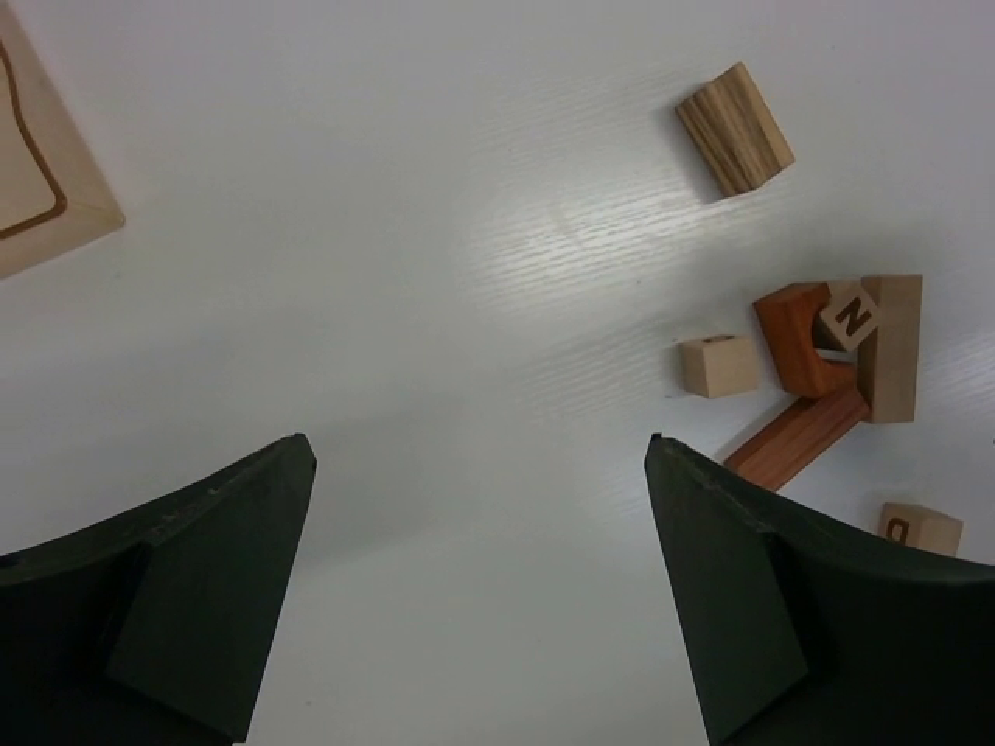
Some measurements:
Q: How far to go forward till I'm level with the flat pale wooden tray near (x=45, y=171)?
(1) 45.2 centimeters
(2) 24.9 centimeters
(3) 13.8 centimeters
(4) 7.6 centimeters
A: (3) 13.8 centimeters
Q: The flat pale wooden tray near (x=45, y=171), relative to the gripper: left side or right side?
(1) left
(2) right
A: (1) left
